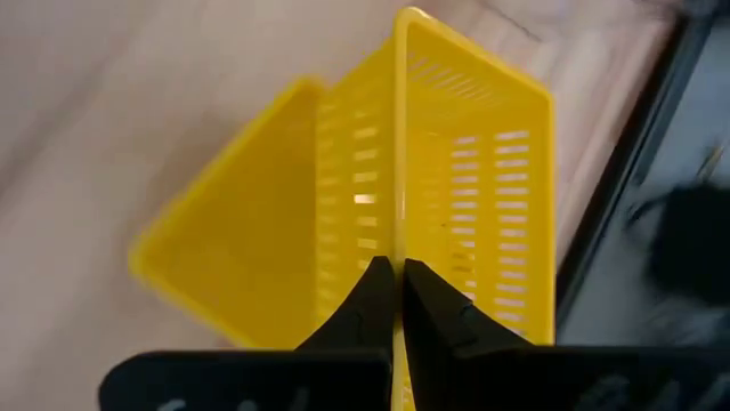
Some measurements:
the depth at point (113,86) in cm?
From the viewpoint of this photo, point (113,86) is 18.8 centimetres away.
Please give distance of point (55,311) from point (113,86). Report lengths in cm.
Between point (55,311) and point (113,86), the distance is 11.7 centimetres.
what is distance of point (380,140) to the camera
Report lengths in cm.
Judging by eye, point (380,140) is 11.9 centimetres from the camera.
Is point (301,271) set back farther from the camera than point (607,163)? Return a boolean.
False
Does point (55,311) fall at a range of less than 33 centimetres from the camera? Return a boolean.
True
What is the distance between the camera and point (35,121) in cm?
From the lens, point (35,121) is about 17.6 centimetres away.
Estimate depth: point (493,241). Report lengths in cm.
Looking through the camera, point (493,241) is about 19.4 centimetres away.
